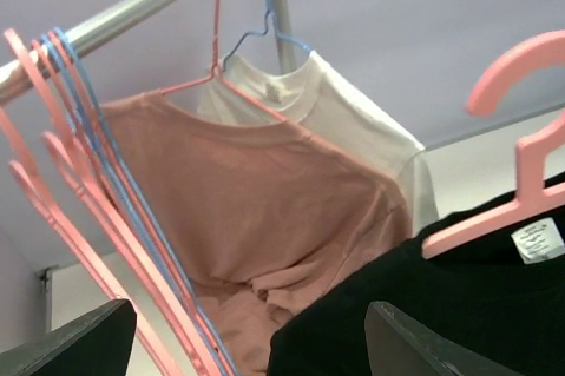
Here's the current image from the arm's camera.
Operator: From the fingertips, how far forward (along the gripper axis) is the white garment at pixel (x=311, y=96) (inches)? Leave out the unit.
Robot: 14.3
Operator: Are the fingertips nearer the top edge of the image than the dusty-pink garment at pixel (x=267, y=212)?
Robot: no
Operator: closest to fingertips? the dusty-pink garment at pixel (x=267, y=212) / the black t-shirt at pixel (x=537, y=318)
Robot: black t-shirt
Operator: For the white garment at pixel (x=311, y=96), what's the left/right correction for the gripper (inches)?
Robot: right: 2.1
